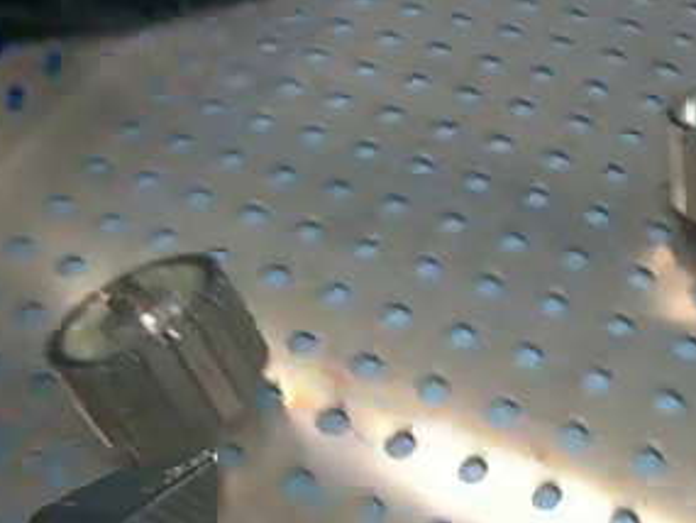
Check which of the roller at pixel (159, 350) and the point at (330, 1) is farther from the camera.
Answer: the point at (330, 1)
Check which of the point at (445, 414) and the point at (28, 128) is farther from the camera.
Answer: the point at (28, 128)
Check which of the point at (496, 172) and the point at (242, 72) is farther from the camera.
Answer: the point at (242, 72)
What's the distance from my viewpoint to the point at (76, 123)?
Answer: 308 millimetres
